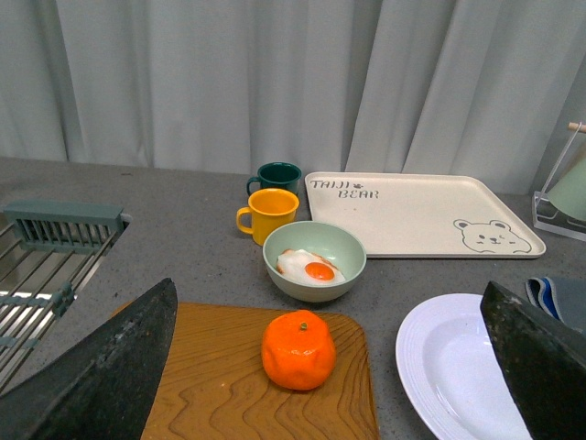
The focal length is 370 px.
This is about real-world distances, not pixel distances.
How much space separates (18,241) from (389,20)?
2.397 feet

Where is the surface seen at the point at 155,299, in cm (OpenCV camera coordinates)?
(-3.3, 1.8, 8.7)

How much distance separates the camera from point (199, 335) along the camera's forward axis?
0.409m

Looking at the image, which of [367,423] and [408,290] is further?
[408,290]

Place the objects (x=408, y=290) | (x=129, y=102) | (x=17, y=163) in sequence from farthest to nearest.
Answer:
(x=17, y=163), (x=129, y=102), (x=408, y=290)

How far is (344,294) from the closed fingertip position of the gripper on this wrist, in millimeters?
405

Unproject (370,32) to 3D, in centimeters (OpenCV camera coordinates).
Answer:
(13.6, -33.6, 63.2)

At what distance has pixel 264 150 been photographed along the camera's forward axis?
760mm

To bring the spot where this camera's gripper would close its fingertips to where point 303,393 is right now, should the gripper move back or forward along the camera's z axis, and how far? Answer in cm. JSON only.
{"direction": "forward", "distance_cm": 25.8}

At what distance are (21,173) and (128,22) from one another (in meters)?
0.383

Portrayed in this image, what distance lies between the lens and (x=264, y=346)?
0.350 metres

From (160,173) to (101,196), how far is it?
0.433ft

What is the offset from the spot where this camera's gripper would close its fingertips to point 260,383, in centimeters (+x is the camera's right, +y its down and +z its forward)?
(-4.2, 14.0, 26.5)

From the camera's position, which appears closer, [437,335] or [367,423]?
[367,423]

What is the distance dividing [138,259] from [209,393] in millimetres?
257

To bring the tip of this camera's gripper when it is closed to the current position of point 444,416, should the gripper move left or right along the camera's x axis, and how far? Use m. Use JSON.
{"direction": "right", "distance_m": 0.128}

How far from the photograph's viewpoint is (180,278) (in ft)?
1.652

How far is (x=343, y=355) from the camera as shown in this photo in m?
0.400

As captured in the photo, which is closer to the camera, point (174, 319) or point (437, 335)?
point (174, 319)

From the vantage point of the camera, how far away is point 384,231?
0.622 metres

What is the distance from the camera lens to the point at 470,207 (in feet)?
2.303

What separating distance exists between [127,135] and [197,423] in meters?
0.614

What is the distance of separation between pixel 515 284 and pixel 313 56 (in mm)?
494

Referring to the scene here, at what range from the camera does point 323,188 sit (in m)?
0.737

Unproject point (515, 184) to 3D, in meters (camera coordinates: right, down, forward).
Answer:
(0.466, -0.086, 0.759)

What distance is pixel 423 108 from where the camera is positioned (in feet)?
2.254

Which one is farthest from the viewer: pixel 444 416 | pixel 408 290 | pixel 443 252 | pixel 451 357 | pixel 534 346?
pixel 443 252
